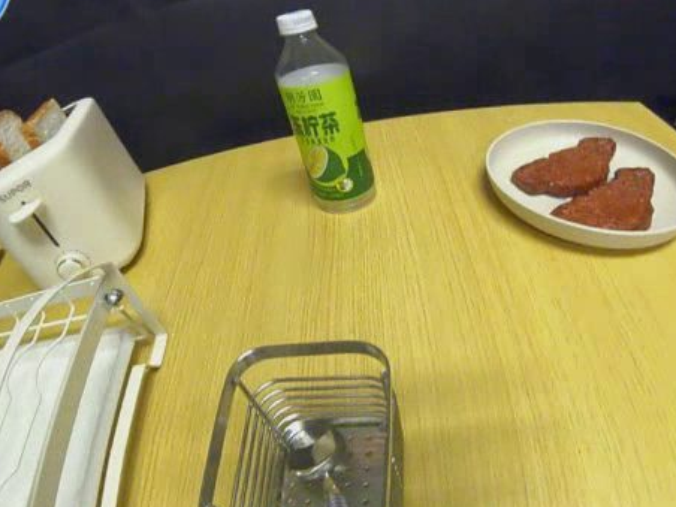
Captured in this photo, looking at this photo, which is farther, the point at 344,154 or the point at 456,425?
the point at 344,154

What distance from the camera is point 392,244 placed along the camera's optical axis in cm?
40.7

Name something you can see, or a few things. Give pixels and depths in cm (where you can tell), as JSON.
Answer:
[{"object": "round tabletop", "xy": [648, 412], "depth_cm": 23.1}, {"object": "small silver wire basket", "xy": [295, 441]}, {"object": "cream-coloured toaster", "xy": [65, 195], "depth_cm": 39.1}, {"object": "white oval dish", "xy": [663, 217]}, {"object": "silver metal spoon", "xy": [334, 501]}]

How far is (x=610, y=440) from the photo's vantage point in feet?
0.739

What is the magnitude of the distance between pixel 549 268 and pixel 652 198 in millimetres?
151

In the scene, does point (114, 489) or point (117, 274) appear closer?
point (114, 489)

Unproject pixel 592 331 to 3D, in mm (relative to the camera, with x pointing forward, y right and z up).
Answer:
(288, 168, -52)

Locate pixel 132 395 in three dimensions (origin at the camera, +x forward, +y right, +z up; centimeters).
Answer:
(30.3, -14.3, -10.7)

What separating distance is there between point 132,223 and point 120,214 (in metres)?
0.020

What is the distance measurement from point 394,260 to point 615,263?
0.174m

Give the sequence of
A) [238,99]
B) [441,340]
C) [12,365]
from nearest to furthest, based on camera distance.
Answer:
[441,340] → [12,365] → [238,99]

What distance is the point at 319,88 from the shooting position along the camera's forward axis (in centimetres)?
37.4

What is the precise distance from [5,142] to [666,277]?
605mm

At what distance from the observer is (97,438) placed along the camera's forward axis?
28.2cm

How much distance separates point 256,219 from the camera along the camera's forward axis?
481mm

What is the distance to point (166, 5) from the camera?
54.7 cm

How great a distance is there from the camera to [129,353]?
0.342 metres

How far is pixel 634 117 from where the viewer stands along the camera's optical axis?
1.736 feet
